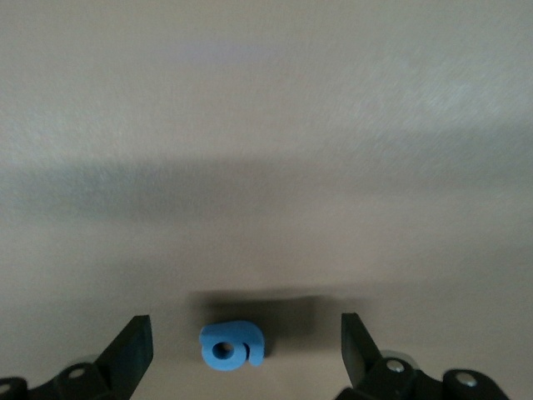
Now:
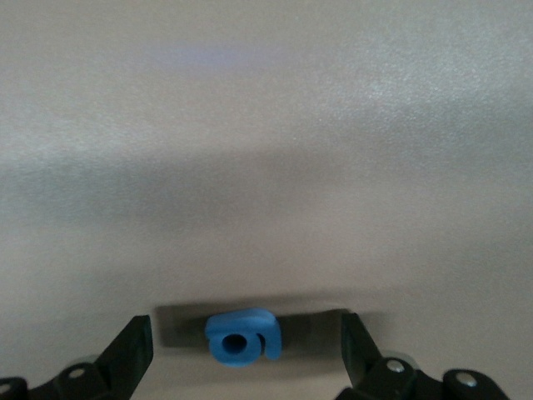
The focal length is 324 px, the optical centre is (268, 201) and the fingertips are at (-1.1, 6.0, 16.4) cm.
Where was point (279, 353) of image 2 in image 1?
[261, 359]
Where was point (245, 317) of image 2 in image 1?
[234, 328]
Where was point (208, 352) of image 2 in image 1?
[200, 357]
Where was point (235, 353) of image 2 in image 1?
[223, 359]
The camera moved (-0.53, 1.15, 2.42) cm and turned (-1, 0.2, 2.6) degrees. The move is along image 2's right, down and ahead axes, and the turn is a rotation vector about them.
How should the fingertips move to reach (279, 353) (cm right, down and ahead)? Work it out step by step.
Same point in image 1: (261, 359)
Lens distortion: small
Corrected for the turn = (261, 359) rotated by (1, -0.2, -2.6) degrees = (267, 352)
Disparity in x = 267 - 279 = -12 px
Pixels from centre = 267 - 268 = -1 px
Depth = (focal length * move right - pixels from centre * move ahead) / disparity = (324 * (-0.53) - (-1) * 2.42) / (-12) = (-171.72 - (-2.42)) / (-12) = -169.3 / (-12) = 14.1 cm
Right of the camera = (x - centre x) * depth / focal length = (279 - 268) * 14.1 / 324 = 0.5 cm
Down from the camera = (y - centre y) * depth / focal length = (353 - 201) * 14.1 / 324 = 6.6 cm
From the fingertips = (right, down, depth) - fingertips = (0.5, 6.6, 14.1) - (-1.1, 6.0, 16.4) = (1.6, 0.6, -2.3) cm
Between the fingers? yes
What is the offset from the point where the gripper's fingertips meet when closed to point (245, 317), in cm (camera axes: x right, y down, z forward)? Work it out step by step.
Same point in image 1: (234, 328)
Lens distortion: small
Corrected for the turn = (234, 328) rotated by (1, -0.2, -2.6) degrees = (239, 323)
Disparity in x = 239 - 245 = -6 px, too small to triangulate
Depth by eye ≈ 14.3 cm
Right of the camera = (x - centre x) * depth / focal length = (245 - 268) * 14.3 / 324 = -1.0 cm
Down from the camera = (y - centre y) * depth / focal length = (317 - 201) * 14.3 / 324 = 5.1 cm
From the fingertips = (right, down, depth) - fingertips = (-1.0, 5.1, 14.3) - (-1.1, 6.0, 16.4) = (0.1, -0.9, -2.1) cm
Between the fingers? maybe
